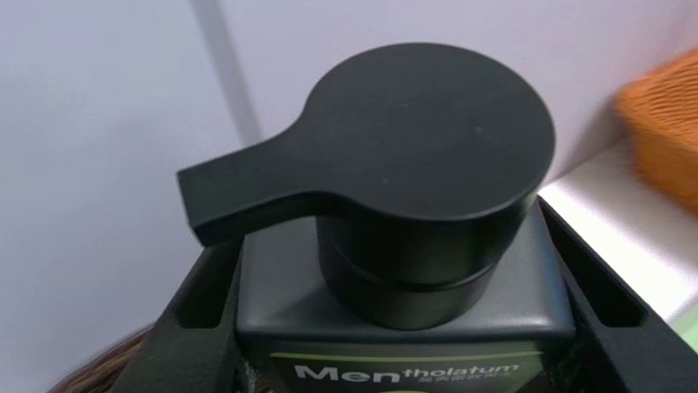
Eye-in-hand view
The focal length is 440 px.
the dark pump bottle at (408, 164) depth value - 0.061 meters
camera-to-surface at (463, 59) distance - 0.076 meters
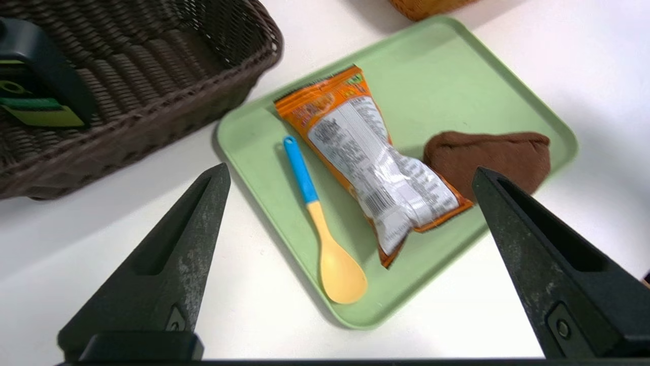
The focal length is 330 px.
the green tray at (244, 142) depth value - 0.360 meters
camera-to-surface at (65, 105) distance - 0.290 meters
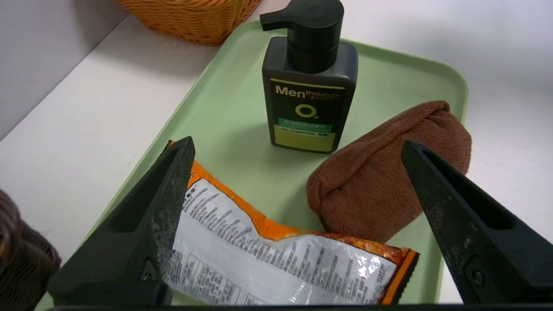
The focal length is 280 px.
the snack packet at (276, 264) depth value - 0.164 meters
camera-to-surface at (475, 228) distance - 0.077 meters
